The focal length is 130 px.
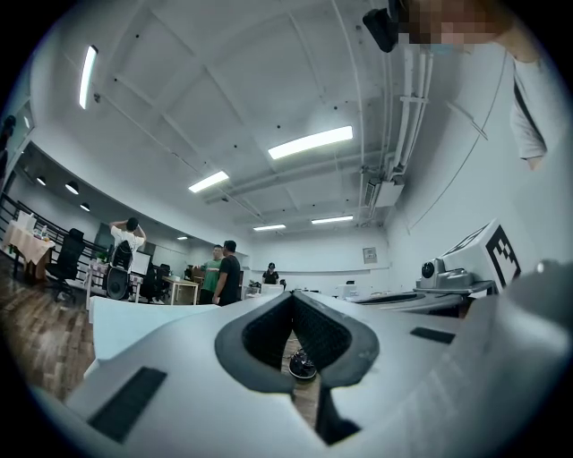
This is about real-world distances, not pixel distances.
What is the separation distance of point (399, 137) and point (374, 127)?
0.858 metres

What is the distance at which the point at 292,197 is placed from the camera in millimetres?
3903

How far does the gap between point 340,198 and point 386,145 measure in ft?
6.721

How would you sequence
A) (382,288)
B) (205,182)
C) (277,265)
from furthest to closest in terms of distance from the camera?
(277,265), (382,288), (205,182)

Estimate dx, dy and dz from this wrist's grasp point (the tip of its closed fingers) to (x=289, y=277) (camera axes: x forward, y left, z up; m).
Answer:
(5.007, -0.051, -1.939)

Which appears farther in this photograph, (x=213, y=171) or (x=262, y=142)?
(x=213, y=171)

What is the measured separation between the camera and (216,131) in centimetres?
223.6

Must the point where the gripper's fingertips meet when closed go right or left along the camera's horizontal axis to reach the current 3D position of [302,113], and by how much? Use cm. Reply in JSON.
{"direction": "right", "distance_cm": 23.2}

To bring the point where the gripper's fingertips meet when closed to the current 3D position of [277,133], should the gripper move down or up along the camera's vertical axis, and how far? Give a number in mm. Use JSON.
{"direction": "up", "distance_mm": 1856}

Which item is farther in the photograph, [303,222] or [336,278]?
[303,222]

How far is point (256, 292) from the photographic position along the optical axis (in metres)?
5.077

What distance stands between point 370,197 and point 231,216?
4.940 m

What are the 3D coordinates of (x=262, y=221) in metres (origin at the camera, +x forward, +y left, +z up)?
(4.932, 0.937, 0.214)

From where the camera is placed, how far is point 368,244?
14.633 feet

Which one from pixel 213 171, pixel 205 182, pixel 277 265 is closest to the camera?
pixel 205 182

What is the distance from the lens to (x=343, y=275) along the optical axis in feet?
14.637

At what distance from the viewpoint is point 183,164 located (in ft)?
9.392

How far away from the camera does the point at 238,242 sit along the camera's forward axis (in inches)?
221.67

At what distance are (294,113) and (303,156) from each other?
0.937 m

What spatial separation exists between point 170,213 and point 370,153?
5130mm

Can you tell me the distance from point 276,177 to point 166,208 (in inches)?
125.28

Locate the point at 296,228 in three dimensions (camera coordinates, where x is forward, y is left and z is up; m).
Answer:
(5.281, -0.340, -0.054)

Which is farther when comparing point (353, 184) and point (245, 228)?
point (245, 228)

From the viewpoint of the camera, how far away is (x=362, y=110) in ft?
5.496

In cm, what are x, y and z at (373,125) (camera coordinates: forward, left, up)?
(187.3, -155.9, 185.5)

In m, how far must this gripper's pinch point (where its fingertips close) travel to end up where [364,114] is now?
2.876

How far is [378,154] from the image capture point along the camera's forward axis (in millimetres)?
2261
